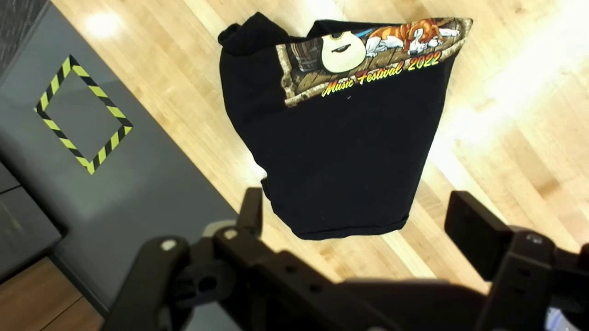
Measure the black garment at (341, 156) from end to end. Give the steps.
Physical size ≈ 31.4 cm
Endpoints: (339, 238), (345, 21)
Apparent size = √((345 − 339)² + (238 − 21)²) = 217 px
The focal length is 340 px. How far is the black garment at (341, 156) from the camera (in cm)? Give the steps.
Depth = focal length × physical size / apparent size = 340 × 31.4 / 217 = 49.2 cm
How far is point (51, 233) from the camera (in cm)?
196.2
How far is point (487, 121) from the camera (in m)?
0.442
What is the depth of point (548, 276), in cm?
9.0
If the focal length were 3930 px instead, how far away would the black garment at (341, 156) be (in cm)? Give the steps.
Depth = focal length × physical size / apparent size = 3930 × 31.4 / 217 = 568.7 cm
